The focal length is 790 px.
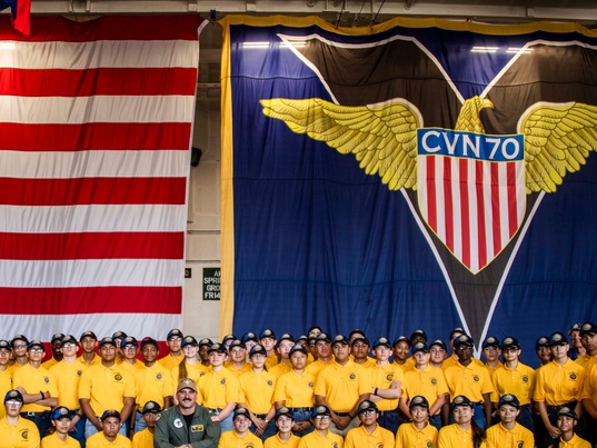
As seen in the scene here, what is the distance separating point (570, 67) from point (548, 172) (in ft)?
5.52

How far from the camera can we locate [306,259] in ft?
35.0

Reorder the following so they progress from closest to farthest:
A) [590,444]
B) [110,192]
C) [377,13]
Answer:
[590,444] → [110,192] → [377,13]

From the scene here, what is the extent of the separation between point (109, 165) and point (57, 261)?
151 cm

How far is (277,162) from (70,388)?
4.42 meters

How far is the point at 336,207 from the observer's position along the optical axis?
36.0 ft

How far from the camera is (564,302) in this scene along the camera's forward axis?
1112 cm

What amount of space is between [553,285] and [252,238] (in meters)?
4.14

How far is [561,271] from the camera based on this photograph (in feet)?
36.9

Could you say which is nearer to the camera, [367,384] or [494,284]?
[367,384]

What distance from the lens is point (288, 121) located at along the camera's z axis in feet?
36.2

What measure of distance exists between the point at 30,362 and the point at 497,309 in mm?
6218

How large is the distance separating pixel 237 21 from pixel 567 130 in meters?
4.94

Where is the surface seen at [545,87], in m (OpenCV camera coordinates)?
(3.51, -1.96, 11.92)

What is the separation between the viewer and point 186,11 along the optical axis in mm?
12215

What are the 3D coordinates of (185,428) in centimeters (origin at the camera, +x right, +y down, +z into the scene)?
(-105, 189, 719)

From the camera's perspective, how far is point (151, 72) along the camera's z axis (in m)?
11.1

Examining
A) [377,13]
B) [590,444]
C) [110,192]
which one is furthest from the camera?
[377,13]

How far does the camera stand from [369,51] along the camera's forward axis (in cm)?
1152

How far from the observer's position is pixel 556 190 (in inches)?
453

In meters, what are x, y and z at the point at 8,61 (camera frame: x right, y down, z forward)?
(-4.15, -2.33, 11.03)

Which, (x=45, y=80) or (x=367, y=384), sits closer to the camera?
(x=367, y=384)

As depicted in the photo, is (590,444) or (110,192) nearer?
(590,444)
